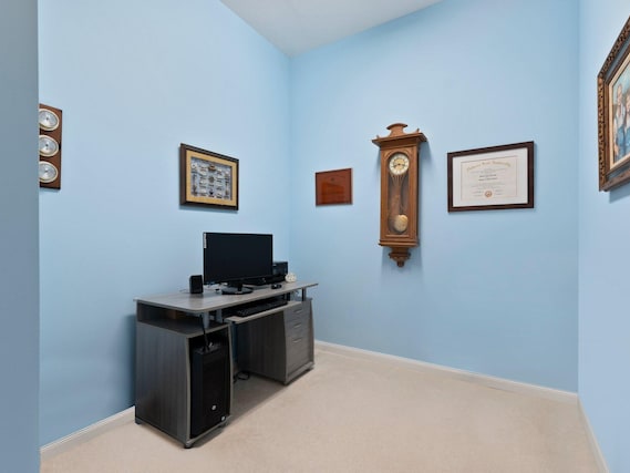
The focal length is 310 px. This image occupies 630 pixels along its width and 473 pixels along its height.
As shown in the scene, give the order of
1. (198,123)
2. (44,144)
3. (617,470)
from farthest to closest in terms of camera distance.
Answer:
(198,123) → (44,144) → (617,470)

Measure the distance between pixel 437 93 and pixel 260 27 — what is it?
177 cm

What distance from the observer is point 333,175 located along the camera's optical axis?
124 inches

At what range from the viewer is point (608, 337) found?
1.41 metres

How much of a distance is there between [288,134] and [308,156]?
35 cm

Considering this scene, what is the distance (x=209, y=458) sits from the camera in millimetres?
1675

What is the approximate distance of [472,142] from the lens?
247 cm

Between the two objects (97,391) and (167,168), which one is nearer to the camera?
(97,391)

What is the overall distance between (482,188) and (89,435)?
3.09m

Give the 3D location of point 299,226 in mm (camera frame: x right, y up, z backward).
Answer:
(-162, 111, -3407)

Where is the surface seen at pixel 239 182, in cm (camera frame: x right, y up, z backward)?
(-68, 50, -285)

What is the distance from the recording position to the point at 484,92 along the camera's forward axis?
2416mm

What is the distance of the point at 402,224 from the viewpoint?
2721 mm

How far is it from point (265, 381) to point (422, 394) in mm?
1236

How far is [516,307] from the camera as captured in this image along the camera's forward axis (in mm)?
2307

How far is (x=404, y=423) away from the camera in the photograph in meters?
1.94

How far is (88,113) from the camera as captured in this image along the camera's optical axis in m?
1.86

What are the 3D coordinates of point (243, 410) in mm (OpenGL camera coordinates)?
(-482, -1175, -2119)

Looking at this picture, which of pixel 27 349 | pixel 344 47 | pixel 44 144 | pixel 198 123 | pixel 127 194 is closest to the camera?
pixel 27 349

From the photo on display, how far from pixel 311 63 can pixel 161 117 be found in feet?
5.92

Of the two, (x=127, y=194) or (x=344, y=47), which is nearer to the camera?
(x=127, y=194)

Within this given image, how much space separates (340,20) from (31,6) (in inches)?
110
